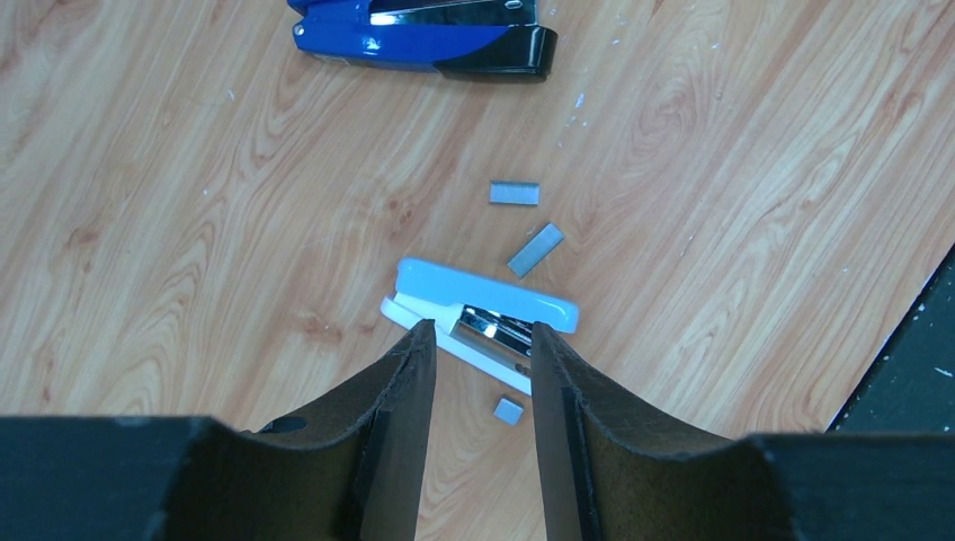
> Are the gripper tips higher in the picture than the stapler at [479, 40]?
no
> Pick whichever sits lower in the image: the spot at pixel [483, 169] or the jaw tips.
the jaw tips
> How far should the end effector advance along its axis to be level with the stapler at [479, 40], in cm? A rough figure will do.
18 cm
